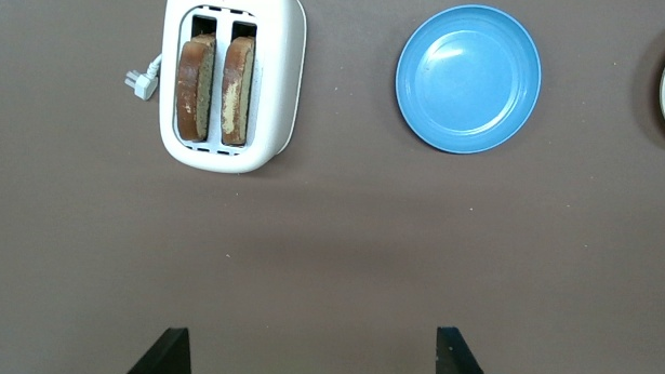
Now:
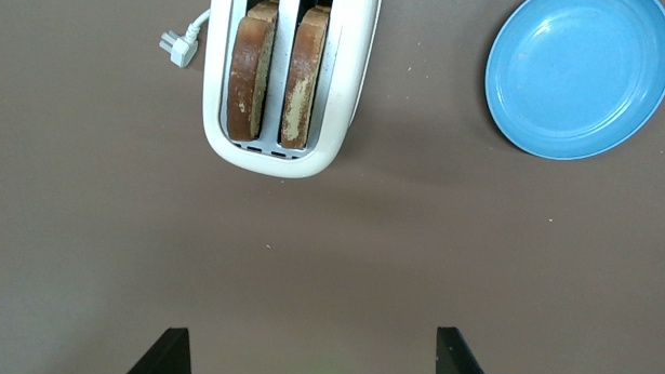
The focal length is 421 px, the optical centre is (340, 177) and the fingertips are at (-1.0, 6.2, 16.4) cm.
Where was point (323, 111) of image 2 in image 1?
[256, 114]
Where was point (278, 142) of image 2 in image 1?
[221, 141]
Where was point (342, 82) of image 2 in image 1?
[270, 90]
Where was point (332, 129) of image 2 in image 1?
[265, 127]
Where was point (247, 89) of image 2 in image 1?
[191, 93]
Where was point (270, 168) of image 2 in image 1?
[217, 164]
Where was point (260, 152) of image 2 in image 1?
[208, 152]
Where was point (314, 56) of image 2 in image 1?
[240, 65]
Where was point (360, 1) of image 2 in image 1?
[278, 28]
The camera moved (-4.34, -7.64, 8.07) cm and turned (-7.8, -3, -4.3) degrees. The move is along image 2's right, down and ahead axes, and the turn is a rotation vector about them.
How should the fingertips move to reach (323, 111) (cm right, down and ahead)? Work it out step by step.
In image 1: (256, 114)
Lens distortion: small
With the camera's turn undone = (256, 114) rotated by (7.8, 3, 4.3) degrees = (284, 49)
Parallax in y = 49 − 111 = -62 px
Pixels from centre = 49 − 177 = -128 px
Depth = (focal length × move down − pixels from centre × move ahead) ÷ parallax = (421 × (-7.64) − (-128) × 8.07) ÷ (-62) = (-3216.44 − (-1032.96)) ÷ (-62) = -2183.48 ÷ (-62) = 35.2 cm
Right of the camera = (x − centre x) × depth ÷ focal length = (323 − 340) × 35.2 ÷ 421 = -1.4 cm
Down from the camera = (y − centre y) × depth ÷ focal length = (111 − 177) × 35.2 ÷ 421 = -5.5 cm
Offset = (right, down, depth) − fingertips = (-1.4, -5.5, 35.2) − (-1.0, 6.2, 16.4) = (-0.4, -11.7, 18.8) cm
Is that point where the fingertips would close? no
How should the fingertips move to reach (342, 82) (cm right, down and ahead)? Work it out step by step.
In image 1: (270, 90)
Lens distortion: small
With the camera's turn undone = (270, 90) rotated by (7.8, 3, 4.3) degrees = (299, 25)
Parallax in y = 25 − 82 = -57 px
Pixels from centre = 25 − 177 = -152 px
Depth = (focal length × move down − pixels from centre × move ahead) ÷ parallax = (421 × (-7.64) − (-152) × 8.07) ÷ (-57) = (-3216.44 − (-1226.64)) ÷ (-57) = -1989.8 ÷ (-57) = 34.9 cm
Right of the camera = (x − centre x) × depth ÷ focal length = (342 − 340) × 34.9 ÷ 421 = 0.2 cm
Down from the camera = (y − centre y) × depth ÷ focal length = (82 − 177) × 34.9 ÷ 421 = -7.9 cm
Offset = (right, down, depth) − fingertips = (0.2, -7.9, 34.9) − (-1.0, 6.2, 16.4) = (1.2, -14.1, 18.5) cm
Is that point where the fingertips would close? no
